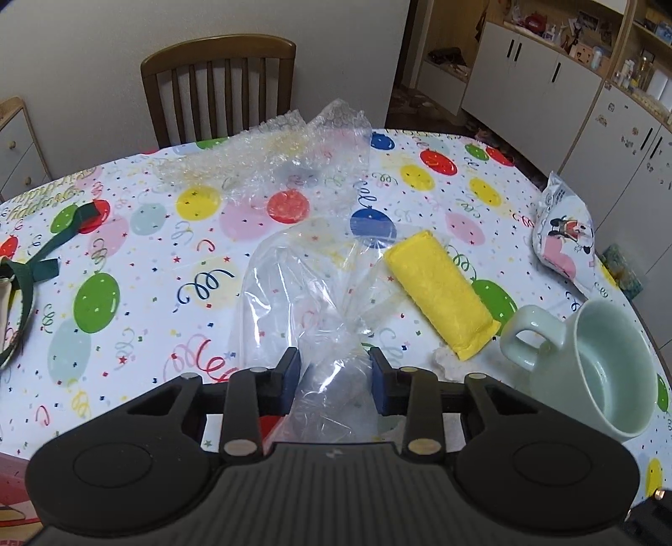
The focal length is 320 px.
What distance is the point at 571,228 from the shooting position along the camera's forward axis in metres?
0.240

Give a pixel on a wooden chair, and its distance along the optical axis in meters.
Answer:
(220, 48), 0.645 meters

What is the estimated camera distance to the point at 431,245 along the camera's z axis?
205mm

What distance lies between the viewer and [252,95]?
2.650 ft

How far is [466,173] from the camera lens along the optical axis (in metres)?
0.321

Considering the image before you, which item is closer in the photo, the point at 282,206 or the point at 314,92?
the point at 282,206

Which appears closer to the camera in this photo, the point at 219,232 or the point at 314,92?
the point at 219,232

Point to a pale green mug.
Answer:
(588, 370)

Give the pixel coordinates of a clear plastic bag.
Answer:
(303,290)

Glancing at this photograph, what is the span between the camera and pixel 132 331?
0.554ft

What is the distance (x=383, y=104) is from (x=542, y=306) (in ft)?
3.426

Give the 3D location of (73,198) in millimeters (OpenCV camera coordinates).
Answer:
(-271, -84, 235)

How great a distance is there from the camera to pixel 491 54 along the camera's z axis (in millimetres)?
1519

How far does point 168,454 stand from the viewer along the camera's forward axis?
0.164 ft

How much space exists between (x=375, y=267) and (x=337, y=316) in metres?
0.058

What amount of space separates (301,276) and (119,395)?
0.135m

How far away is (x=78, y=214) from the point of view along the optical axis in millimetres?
204

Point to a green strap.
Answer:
[38,261]

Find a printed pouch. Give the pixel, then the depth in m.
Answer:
(565, 235), 0.235 m

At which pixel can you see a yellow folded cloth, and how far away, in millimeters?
[439,290], 190 millimeters

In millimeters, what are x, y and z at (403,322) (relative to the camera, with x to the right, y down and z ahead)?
(45, 28, 196)

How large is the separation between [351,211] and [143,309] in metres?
0.175

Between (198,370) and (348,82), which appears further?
(348,82)
